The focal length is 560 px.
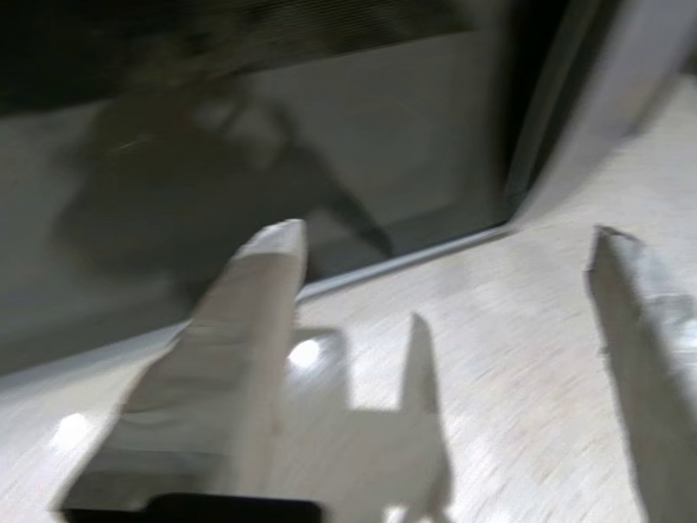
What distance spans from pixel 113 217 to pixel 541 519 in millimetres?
235

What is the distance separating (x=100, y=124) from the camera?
16.2 centimetres

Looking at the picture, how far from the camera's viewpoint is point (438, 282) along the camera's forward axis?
1.054 feet

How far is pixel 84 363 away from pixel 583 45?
0.280 m

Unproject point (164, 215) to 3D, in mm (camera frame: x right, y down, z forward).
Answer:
(-66, -17, 206)

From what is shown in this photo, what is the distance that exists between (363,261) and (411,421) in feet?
0.291

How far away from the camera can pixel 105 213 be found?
0.644 feet

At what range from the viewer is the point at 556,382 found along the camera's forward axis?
0.292m

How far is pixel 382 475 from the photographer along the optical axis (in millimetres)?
274

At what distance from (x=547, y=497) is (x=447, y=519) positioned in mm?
52

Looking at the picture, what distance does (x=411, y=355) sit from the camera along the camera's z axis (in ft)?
0.992

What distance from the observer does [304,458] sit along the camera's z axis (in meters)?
0.280

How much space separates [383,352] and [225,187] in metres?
0.142

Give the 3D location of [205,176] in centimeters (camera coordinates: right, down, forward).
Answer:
(-4.9, -2.9, 19.6)

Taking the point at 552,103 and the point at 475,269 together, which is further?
the point at 475,269

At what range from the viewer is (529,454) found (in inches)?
10.85

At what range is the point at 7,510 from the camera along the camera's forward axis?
0.906ft

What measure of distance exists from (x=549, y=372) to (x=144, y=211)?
8.61 inches

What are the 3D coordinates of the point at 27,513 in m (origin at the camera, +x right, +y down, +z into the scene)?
(-0.154, 0.121, 0.275)
